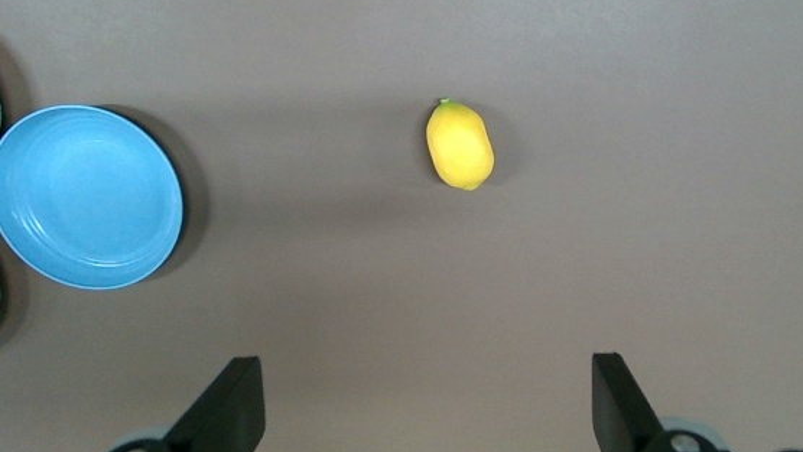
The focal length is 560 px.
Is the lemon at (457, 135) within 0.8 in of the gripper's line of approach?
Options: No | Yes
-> No
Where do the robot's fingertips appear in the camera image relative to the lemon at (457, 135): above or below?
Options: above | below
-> below
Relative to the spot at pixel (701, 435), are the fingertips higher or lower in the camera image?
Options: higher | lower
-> higher
